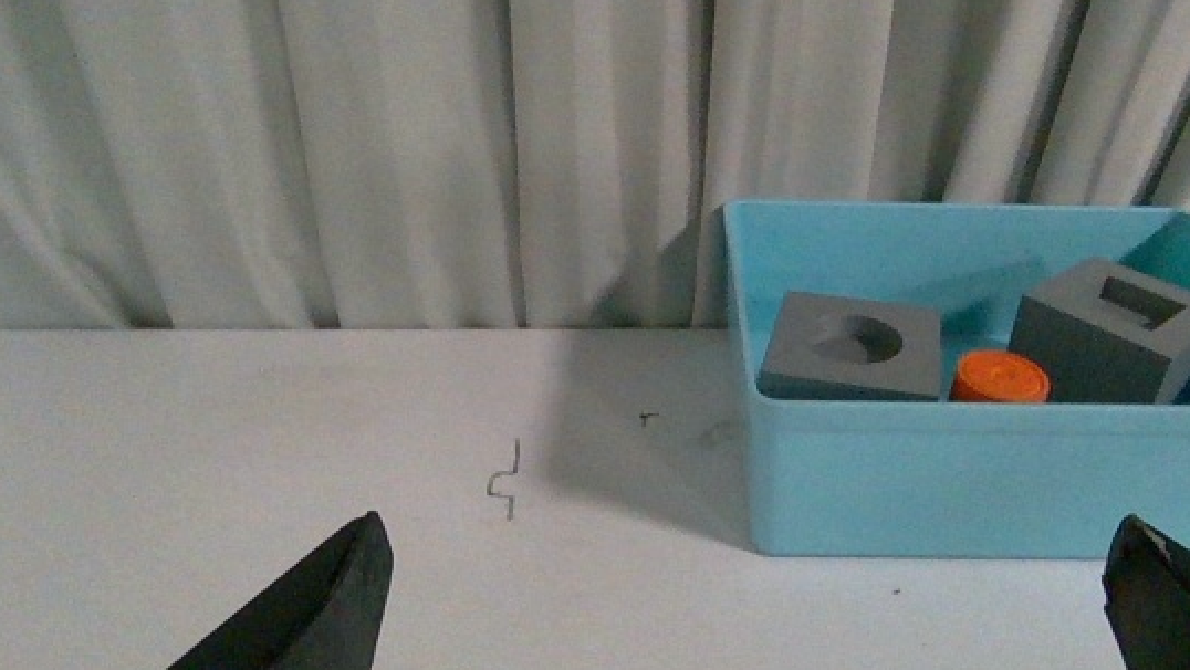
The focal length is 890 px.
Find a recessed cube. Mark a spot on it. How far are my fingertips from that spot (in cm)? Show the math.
Where the fingertips would meet: at (727, 526), depth ~ 10.2 cm
Recessed cube: at (834, 348), depth ~ 48.5 cm
Ahead = object depth - fingertip depth = 48.5 - 10.2 = 38.3 cm
Right of the fingertips ~ 9.3 cm
Down from the fingertips ~ -1.7 cm
Distance = sqrt(ahead**2 + right**2 + down**2) = sqrt(38.3**2 + 9.3**2 + (-1.7)**2) = 39.4 cm
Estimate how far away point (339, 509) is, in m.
0.485
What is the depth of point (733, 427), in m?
0.549
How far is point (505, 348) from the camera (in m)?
0.623
